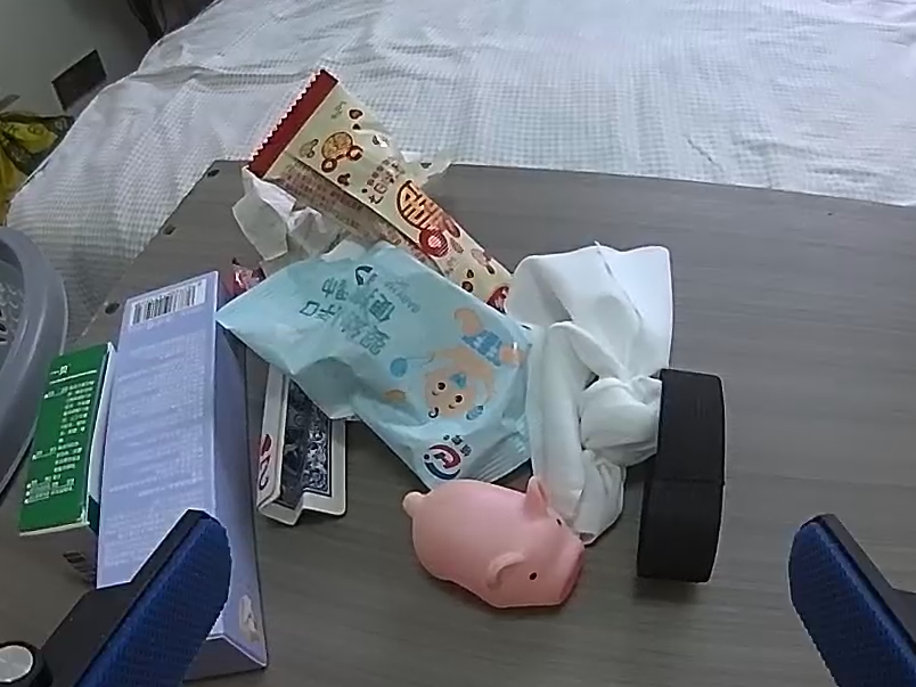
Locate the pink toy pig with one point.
(500, 547)
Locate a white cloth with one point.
(603, 359)
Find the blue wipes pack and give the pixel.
(398, 370)
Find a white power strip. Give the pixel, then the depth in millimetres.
no white power strip in view
